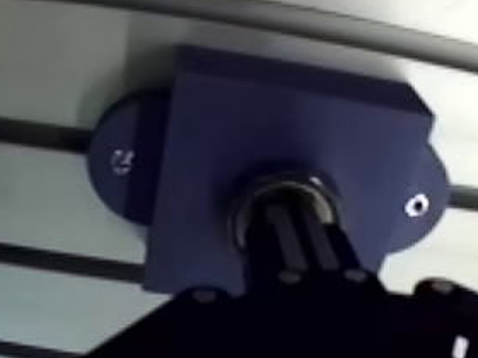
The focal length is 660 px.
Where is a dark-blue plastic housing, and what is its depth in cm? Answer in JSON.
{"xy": [263, 123], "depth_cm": 17.9}
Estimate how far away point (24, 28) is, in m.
0.19
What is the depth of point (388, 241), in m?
0.20
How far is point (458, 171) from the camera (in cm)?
21.1
